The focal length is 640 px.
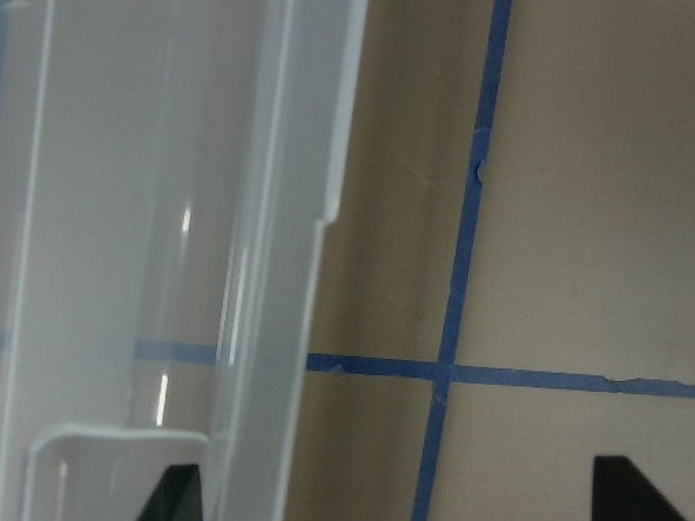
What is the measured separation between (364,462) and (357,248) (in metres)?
0.12

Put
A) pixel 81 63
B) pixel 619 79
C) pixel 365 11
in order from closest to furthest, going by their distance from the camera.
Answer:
pixel 81 63 < pixel 365 11 < pixel 619 79

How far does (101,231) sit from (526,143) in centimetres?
22.8

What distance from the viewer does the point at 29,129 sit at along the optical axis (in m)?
0.30

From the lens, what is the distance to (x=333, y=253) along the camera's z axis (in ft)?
1.11

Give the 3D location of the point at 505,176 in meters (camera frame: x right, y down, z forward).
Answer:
(0.087, -0.046, 0.353)

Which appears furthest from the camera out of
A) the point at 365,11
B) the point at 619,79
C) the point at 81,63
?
the point at 619,79

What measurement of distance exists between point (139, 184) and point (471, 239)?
17.7cm

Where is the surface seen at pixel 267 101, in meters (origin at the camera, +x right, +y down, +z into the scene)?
(-0.040, -0.080, 0.319)

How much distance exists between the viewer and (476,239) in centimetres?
35.5

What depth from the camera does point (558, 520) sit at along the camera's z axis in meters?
0.40

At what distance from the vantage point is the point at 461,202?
350 millimetres

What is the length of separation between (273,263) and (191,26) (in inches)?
4.83

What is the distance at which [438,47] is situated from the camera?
33.3 centimetres

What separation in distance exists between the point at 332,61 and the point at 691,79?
0.697 ft

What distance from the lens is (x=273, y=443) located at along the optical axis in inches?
13.71

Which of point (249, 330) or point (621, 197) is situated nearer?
point (249, 330)

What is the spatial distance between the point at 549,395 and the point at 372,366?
0.11 m

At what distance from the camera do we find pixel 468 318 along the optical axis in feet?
1.19

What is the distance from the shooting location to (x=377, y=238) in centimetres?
34.3

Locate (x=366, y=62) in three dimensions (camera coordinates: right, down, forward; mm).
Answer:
(10, -102, 326)

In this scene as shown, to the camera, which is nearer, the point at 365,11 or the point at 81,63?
the point at 81,63

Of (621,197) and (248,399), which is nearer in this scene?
(248,399)
